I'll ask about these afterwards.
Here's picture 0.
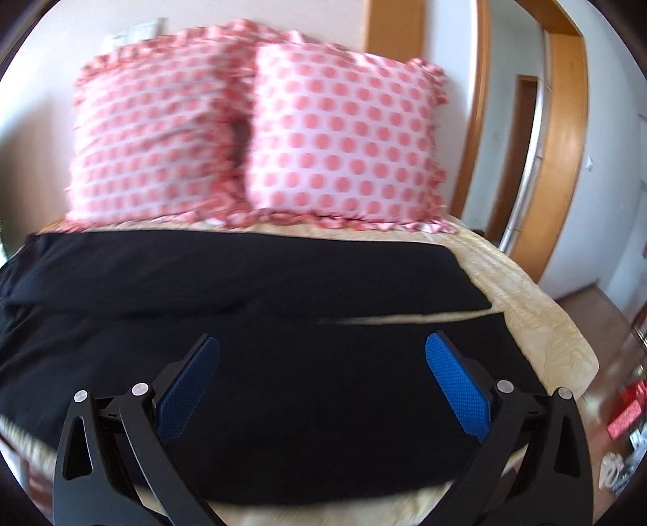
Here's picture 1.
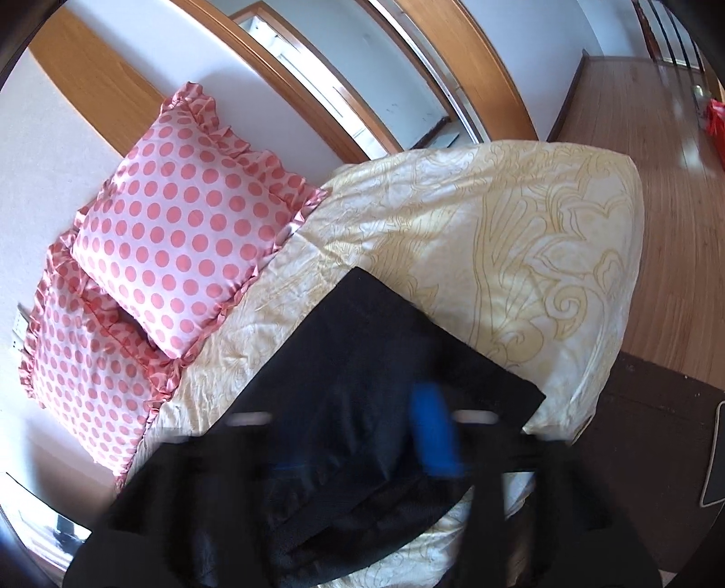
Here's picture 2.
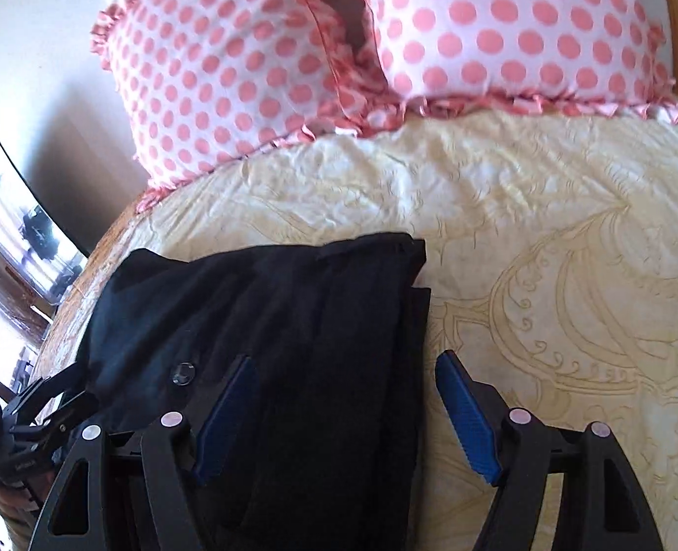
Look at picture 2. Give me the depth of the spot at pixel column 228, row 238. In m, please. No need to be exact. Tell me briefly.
0.28 m.
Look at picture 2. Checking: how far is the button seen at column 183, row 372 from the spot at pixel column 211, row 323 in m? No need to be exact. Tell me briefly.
About 0.03 m.
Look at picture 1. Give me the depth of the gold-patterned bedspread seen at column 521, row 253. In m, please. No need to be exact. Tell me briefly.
About 0.15 m from the camera.
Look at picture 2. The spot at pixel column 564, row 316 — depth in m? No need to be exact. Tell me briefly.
Looks like 0.12 m.
